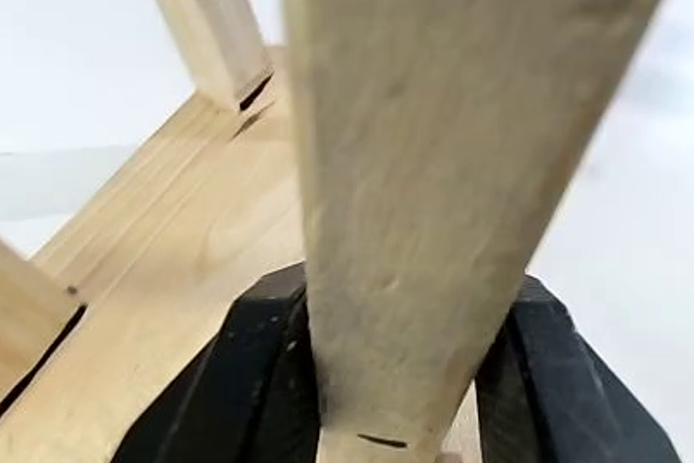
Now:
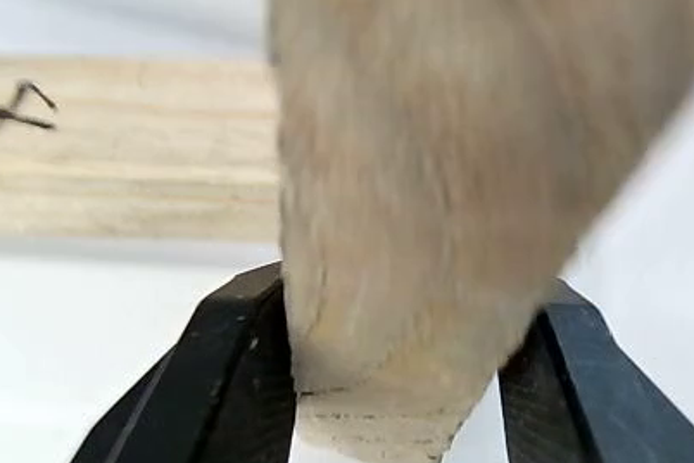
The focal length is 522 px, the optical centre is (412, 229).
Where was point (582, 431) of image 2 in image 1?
on the gripper
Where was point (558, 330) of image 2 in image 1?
on the gripper
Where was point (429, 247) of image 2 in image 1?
moved
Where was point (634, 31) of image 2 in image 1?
moved
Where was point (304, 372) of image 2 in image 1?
on the gripper
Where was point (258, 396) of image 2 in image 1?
on the gripper
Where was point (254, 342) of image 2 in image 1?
on the gripper
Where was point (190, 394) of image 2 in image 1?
on the gripper
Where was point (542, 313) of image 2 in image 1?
on the gripper
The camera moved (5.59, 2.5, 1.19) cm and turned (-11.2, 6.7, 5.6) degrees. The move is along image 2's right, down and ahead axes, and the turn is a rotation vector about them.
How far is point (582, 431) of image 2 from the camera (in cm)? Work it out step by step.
In image 1: it moves with the camera, so can't triangulate
Estimated depth ≈ 5.6 cm
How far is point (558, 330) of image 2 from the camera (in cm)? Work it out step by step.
In image 1: it moves with the camera, so can't triangulate
Estimated depth ≈ 6.5 cm
